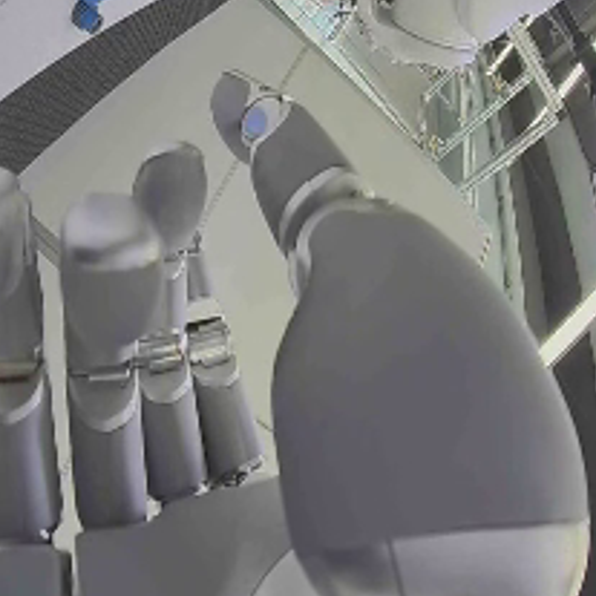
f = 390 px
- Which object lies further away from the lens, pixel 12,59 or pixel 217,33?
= pixel 217,33
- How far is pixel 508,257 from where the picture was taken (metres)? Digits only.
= 2.526
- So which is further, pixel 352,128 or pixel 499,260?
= pixel 499,260
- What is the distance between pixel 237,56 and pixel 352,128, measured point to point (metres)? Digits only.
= 0.431
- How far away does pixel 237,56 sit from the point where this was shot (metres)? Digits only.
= 1.172
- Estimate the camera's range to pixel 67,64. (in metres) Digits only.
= 0.302
